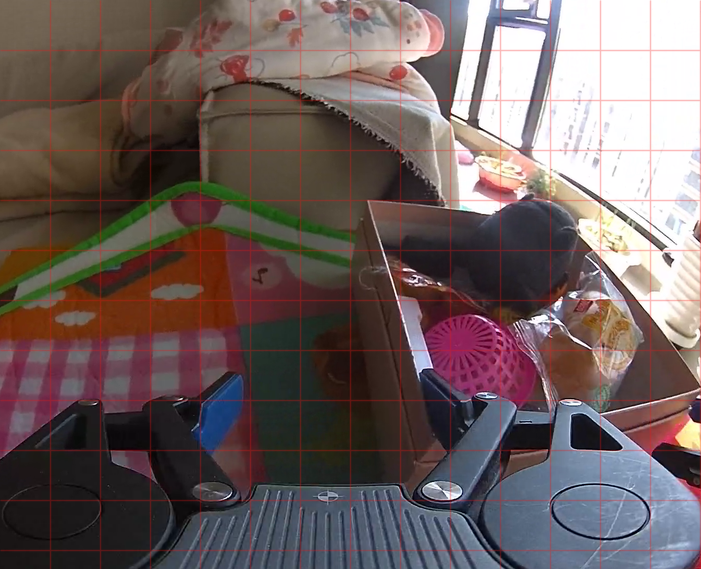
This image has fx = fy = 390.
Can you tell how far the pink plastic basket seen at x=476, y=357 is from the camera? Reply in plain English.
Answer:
Looking through the camera, the pink plastic basket seen at x=476, y=357 is about 7.3 inches away.
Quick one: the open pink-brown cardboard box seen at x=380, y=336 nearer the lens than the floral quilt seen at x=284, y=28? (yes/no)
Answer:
yes
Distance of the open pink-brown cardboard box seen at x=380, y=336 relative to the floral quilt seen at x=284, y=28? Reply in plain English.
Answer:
The actual distance between the floral quilt seen at x=284, y=28 and the open pink-brown cardboard box seen at x=380, y=336 is close to 13.5 inches.
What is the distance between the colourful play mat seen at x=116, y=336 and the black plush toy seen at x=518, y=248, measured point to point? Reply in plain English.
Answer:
The distance from the colourful play mat seen at x=116, y=336 to the black plush toy seen at x=518, y=248 is 10.9 inches.
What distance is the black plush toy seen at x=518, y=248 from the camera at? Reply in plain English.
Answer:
In camera coordinates, the black plush toy seen at x=518, y=248 has a depth of 9.8 inches.
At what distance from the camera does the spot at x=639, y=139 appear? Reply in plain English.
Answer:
The distance between the lens and the spot at x=639, y=139 is 65.4 inches.
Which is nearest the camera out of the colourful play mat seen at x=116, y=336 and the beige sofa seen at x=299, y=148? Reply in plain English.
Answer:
Between the colourful play mat seen at x=116, y=336 and the beige sofa seen at x=299, y=148, the lens is nearest to the colourful play mat.
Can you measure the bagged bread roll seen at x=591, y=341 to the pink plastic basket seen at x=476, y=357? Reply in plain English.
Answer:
The distance of the bagged bread roll seen at x=591, y=341 from the pink plastic basket seen at x=476, y=357 is about 2.6 inches.
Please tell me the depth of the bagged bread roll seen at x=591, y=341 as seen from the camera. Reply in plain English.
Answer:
The bagged bread roll seen at x=591, y=341 lies at roughly 7.0 inches from the camera.
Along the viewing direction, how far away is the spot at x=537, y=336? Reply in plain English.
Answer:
The camera is separated from the spot at x=537, y=336 by 7.8 inches.
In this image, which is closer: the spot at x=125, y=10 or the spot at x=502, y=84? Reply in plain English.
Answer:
Looking at the spot at x=125, y=10 and the spot at x=502, y=84, what sits nearer the lens is the spot at x=125, y=10.
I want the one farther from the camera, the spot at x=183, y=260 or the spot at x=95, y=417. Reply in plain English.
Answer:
Looking at the spot at x=183, y=260 and the spot at x=95, y=417, the one further back is the spot at x=183, y=260.
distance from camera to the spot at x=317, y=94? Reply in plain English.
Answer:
The picture puts the spot at x=317, y=94 at a depth of 12.8 inches.
